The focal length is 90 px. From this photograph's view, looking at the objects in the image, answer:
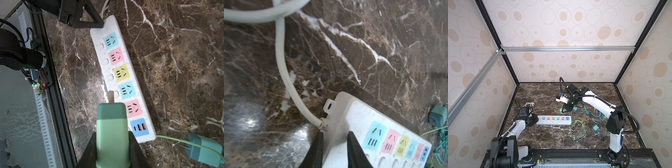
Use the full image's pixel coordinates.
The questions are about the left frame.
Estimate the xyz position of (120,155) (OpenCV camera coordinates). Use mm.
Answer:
(6, 50, 70)

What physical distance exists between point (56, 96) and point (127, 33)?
311 millimetres

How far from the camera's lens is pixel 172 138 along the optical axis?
0.212 metres

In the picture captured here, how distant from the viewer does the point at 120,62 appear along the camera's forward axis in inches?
9.25

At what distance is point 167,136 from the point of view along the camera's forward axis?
22.0 centimetres

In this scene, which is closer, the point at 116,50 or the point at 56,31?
the point at 116,50

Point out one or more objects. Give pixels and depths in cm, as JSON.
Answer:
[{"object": "prong", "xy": [111, 96], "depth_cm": 10.3}, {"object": "mint green plug", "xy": [111, 116], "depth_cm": 7.9}]

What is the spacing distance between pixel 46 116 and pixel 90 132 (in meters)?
0.191

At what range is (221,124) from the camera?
0.618ft

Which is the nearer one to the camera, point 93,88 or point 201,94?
point 201,94

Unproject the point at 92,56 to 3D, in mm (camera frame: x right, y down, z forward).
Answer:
(-63, -79, 296)

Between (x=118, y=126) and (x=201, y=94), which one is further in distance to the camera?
(x=201, y=94)

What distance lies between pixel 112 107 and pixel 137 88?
14.9cm

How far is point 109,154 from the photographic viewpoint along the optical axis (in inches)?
2.78

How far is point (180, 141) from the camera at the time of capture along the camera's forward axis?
211mm

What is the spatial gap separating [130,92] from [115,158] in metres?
0.163

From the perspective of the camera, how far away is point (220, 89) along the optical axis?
7.50 inches

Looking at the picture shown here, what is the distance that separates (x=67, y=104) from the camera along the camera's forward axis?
325mm
